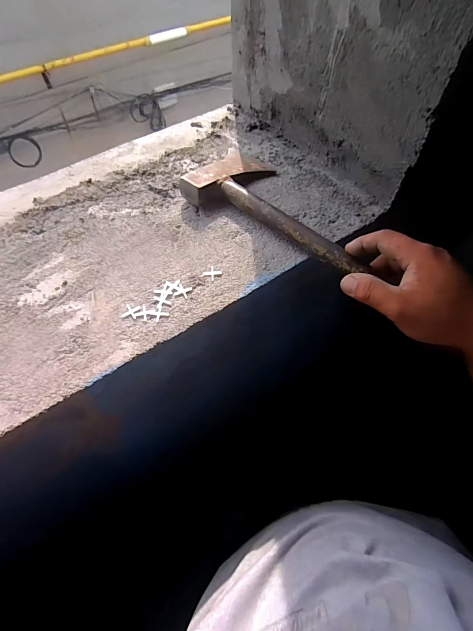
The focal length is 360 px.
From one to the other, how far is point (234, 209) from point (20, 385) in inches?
13.22

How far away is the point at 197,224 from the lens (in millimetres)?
484

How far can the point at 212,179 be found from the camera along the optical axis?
0.490m

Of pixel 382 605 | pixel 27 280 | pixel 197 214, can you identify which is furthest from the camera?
pixel 197 214

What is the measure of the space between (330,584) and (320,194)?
0.463 meters

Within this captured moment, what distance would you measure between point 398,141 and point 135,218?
0.348 metres

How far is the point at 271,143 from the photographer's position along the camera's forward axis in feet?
1.907

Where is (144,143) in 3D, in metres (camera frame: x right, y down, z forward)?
(-0.151, -0.284, 0.586)

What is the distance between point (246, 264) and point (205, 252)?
0.055m

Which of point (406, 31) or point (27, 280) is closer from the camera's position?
point (406, 31)

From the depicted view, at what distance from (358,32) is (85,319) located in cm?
44.4

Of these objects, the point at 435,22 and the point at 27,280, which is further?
the point at 27,280

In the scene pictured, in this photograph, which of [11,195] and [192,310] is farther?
[11,195]

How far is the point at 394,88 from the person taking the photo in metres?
0.396

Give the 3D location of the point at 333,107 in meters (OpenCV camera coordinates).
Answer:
(0.130, -0.280, 0.478)

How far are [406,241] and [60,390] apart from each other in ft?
1.222

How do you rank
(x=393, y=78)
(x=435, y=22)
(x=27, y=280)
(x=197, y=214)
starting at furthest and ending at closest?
(x=197, y=214) > (x=27, y=280) > (x=393, y=78) > (x=435, y=22)

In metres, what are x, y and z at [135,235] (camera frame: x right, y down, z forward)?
(-0.134, -0.107, 0.473)

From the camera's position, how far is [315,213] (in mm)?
486

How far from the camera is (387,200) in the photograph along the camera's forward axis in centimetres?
47.5

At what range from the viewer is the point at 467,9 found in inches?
12.26

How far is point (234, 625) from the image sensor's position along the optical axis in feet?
1.111

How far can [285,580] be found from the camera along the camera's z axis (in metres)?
0.368
